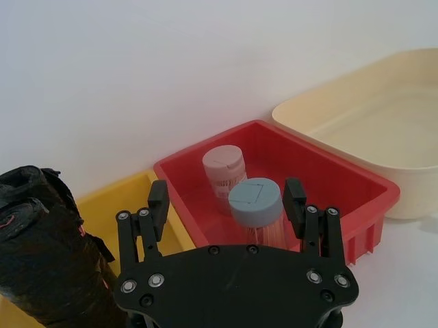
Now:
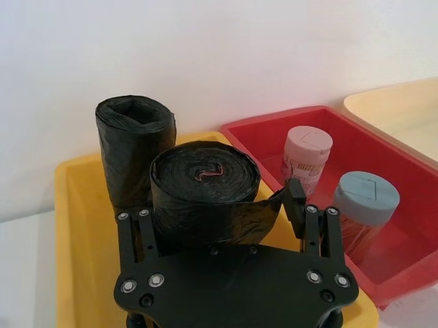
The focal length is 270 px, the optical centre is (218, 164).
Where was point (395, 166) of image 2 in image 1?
[312, 162]
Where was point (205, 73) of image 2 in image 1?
[118, 125]
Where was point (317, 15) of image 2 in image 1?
[208, 48]
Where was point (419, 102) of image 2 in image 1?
[369, 87]
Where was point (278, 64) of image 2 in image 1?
[188, 98]
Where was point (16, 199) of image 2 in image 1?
out of view
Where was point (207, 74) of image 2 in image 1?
[120, 125]
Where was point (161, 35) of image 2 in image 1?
[65, 108]
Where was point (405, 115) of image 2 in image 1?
[358, 103]
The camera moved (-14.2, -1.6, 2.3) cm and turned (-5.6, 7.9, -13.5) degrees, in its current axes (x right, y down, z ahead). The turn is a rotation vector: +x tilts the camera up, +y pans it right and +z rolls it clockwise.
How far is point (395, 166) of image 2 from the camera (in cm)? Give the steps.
In image 1: (312, 162)
Lens distortion: small
Without the rotation = (312, 162) rotated by (5.6, -7.9, 13.5) degrees = (273, 153)
Parallax in x = 273 - 395 = -122 px
Pixels from centre = 273 - 218 = 55 px
Depth = (focal length * move right - pixels from centre * move ahead) / parallax = (270 * (-14.2) - 55 * 2.3) / (-122) = (-3834 - 126.5) / (-122) = -3960.5 / (-122) = 32.5 cm
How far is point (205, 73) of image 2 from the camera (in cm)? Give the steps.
In image 1: (118, 125)
Lens distortion: small
Without the rotation = (118, 125) rotated by (5.6, -7.9, 13.5) degrees = (87, 65)
Parallax in x = 87 - 205 = -118 px
Pixels from centre = 87 - 218 = -131 px
Depth = (focal length * move right - pixels from centre * move ahead) / parallax = (270 * (-14.2) - (-131) * 2.3) / (-118) = (-3834 - (-301.3)) / (-118) = -3532.7 / (-118) = 29.9 cm
